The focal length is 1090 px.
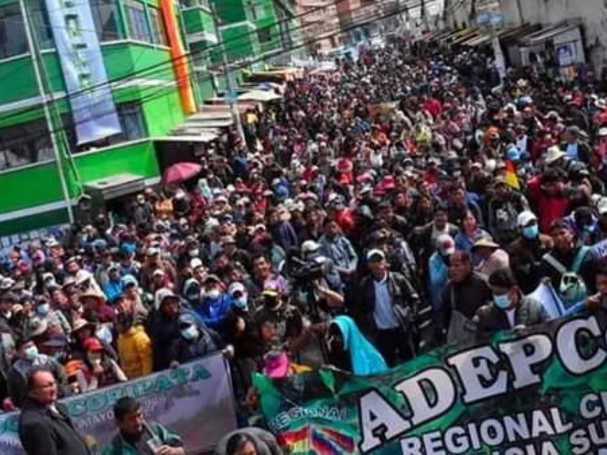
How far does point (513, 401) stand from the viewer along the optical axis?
6003mm

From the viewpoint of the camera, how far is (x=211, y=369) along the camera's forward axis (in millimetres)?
8351

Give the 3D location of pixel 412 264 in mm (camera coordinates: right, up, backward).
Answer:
(1022, -347, -10248)

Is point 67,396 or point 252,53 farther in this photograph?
point 252,53

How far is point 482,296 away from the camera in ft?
26.1

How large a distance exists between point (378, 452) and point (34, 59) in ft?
78.7

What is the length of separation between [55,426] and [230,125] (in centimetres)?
2866

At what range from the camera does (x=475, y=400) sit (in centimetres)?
605

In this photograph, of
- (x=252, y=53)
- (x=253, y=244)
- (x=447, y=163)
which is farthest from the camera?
(x=252, y=53)

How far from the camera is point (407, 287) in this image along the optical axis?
905cm

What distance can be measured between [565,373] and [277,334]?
117 inches

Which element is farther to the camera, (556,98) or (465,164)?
(556,98)

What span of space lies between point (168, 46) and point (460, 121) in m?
16.7

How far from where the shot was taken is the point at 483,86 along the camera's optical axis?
106 ft

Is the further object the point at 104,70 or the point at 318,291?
the point at 104,70

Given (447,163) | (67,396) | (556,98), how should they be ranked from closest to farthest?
(67,396)
(447,163)
(556,98)

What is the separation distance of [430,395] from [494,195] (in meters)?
5.08

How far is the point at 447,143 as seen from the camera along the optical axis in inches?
834

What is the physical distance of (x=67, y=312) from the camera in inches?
489

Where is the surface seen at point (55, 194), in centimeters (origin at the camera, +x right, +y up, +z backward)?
(-661, 88, -2935)

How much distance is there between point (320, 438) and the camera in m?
6.59

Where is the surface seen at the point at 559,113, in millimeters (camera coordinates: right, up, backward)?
(4470, 1988, -19059)

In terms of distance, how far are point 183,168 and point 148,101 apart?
447 cm
